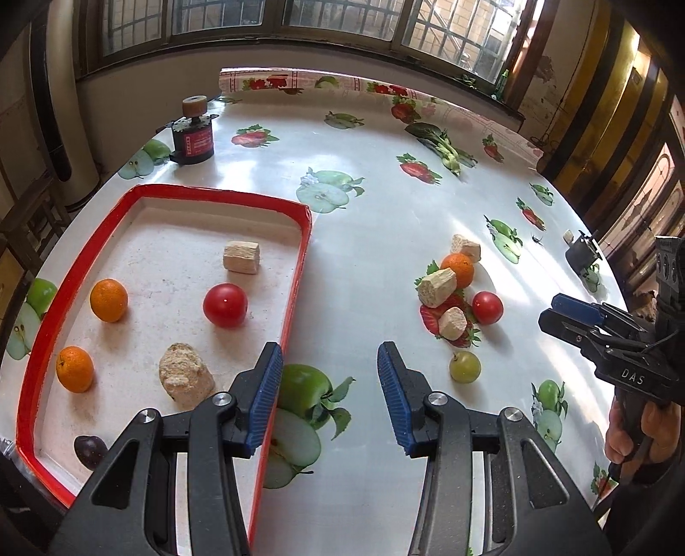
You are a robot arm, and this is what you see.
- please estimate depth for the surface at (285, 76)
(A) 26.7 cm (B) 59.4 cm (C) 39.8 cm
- (C)
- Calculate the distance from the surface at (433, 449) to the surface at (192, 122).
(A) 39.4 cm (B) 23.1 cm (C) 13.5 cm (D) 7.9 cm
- (A)
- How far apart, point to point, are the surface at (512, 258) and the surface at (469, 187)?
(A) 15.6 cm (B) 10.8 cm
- (A)
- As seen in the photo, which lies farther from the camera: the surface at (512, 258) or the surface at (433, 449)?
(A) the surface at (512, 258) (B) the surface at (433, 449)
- (A)
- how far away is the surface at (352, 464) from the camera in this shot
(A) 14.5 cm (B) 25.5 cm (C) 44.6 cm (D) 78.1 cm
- (A)
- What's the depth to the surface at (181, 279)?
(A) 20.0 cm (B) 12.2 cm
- (A)
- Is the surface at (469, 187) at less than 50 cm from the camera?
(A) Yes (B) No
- (A)
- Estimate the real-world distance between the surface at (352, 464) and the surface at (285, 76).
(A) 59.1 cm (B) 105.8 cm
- (A)
